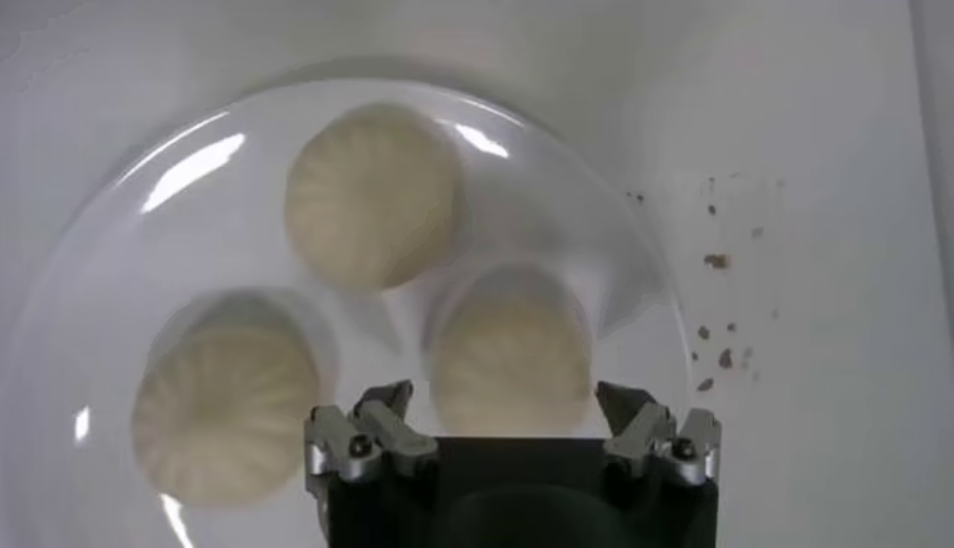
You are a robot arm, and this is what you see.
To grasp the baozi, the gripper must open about 8.6cm.
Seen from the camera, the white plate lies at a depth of 21.4cm.
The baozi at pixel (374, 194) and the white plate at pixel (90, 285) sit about 13.2cm from each other.
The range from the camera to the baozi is 21.9cm.
